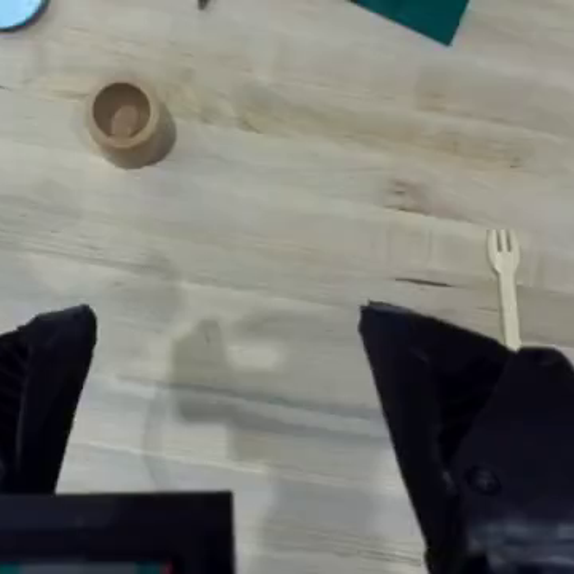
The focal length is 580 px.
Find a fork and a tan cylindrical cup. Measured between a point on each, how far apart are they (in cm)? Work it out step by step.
Fork: pixel (501, 239), depth ≈ 49.8 cm
Tan cylindrical cup: pixel (129, 121), depth ≈ 46.9 cm
Difference in the image plane ≈ 32.6 cm
Depth difference = 49.8 - 46.9 = 2.9 cm
Distance = sqrt(difference in the image plane^2 + depth difference^2) = sqrt(32.6^2 + 2.9^2) = 32.7 cm
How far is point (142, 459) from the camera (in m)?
0.471
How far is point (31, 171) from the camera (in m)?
0.489
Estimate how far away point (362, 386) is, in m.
0.484
